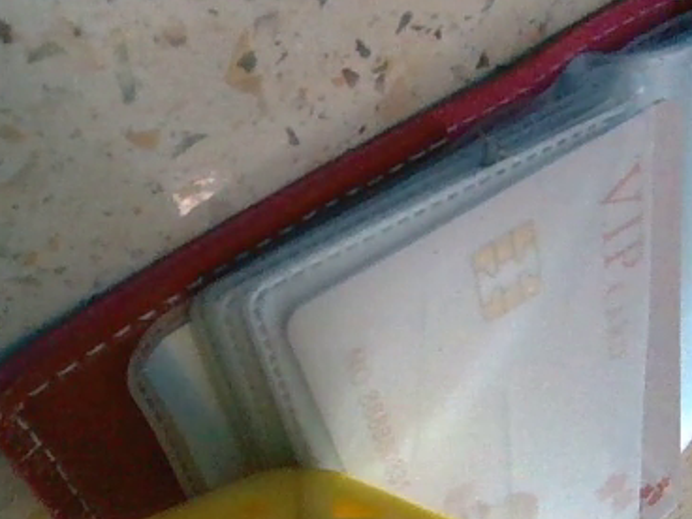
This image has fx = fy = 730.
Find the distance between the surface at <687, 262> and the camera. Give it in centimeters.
About 12.0 cm

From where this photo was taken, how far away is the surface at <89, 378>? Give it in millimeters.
About 72 mm

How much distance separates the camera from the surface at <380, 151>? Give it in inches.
About 3.3 in

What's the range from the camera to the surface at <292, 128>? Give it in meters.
About 0.076 m

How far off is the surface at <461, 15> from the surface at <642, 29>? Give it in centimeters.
About 3.3 cm

